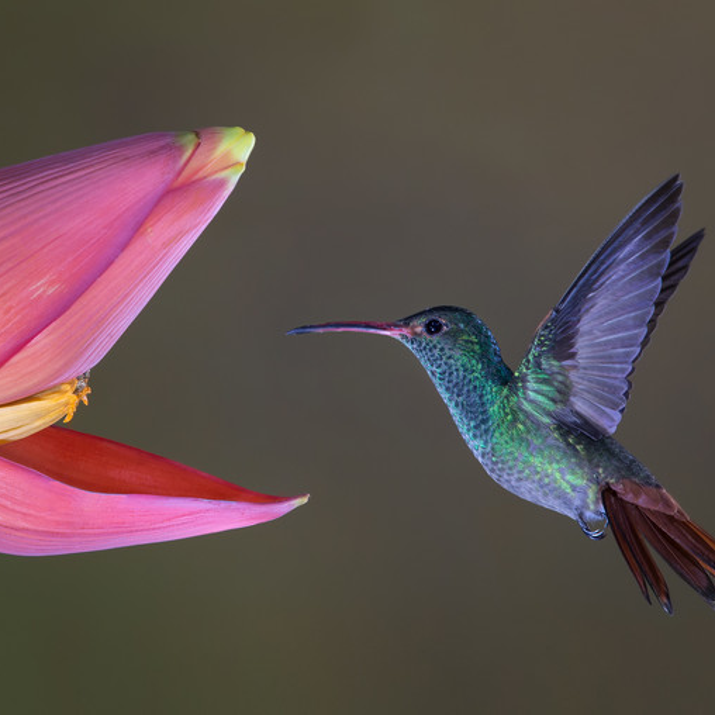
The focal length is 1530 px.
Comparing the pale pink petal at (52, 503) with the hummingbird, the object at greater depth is the hummingbird.
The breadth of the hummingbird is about 6.0 cm.
